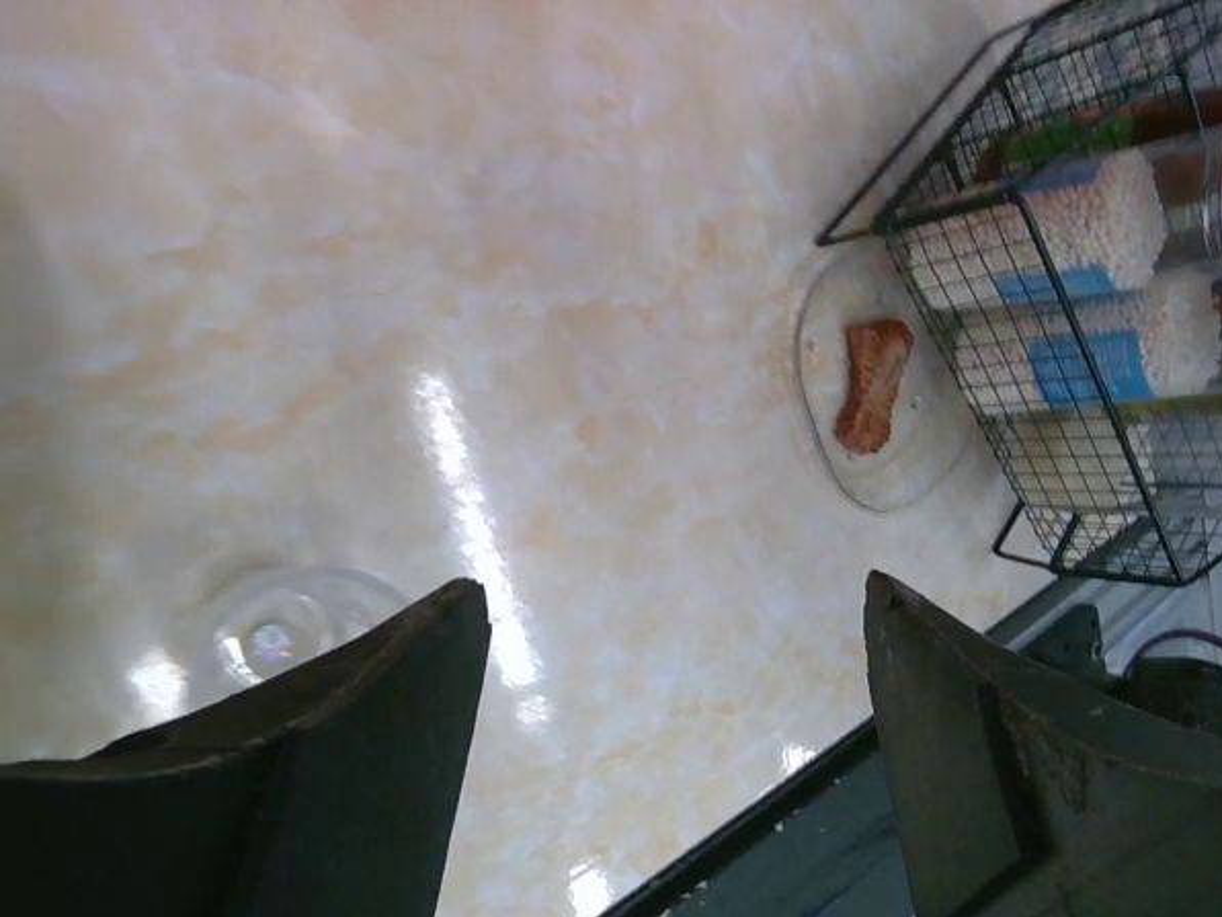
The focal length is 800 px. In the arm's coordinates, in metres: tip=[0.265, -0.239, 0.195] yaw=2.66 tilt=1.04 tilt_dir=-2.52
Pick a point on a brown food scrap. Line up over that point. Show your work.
Brown food scrap: pixel (882, 343)
Going straight down, the gripper lands at: (381, 550)
Error right in the picture ≈ 0.264 m
Error up in the picture ≈ 0.103 m
Picture right, in the arm's axes = (cos(yaw), sin(yaw)) = (cos(2.66), sin(2.66)) = (-0.886, 0.463)
Picture up, in the arm's axes = (-sin(yaw), cos(yaw)) = (-0.463, -0.886)
Move = error right · picture right + error up · picture up = 0.264 · (-0.886, 0.463) + 0.103 · (-0.463, -0.886) = (-0.282, 0.031) m
Target = tip + move = (0.265, -0.239) + (-0.282, 0.031) = (-0.017, -0.208) m
Length of the move = √((-0.282)² + 0.031²) = 0.284 m
Lined up before the move (within 0.02 m)? 0.284 ≥ 0.02, so no
